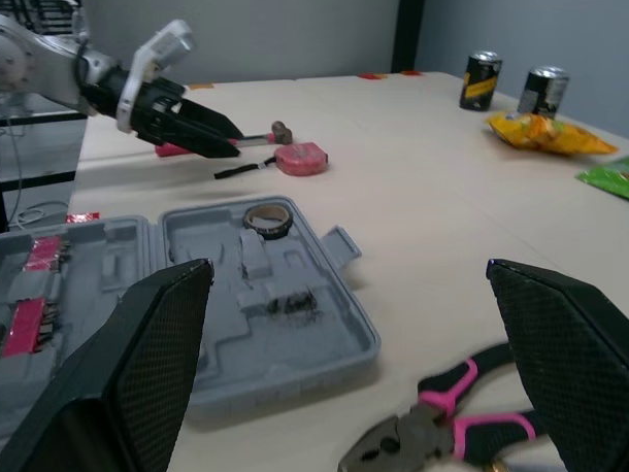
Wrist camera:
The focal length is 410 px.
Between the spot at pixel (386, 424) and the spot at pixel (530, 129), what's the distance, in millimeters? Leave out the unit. 456
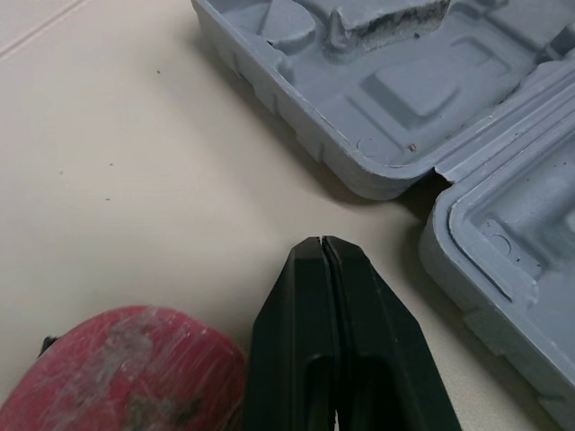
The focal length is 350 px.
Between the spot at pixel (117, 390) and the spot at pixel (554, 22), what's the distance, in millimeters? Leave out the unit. 190
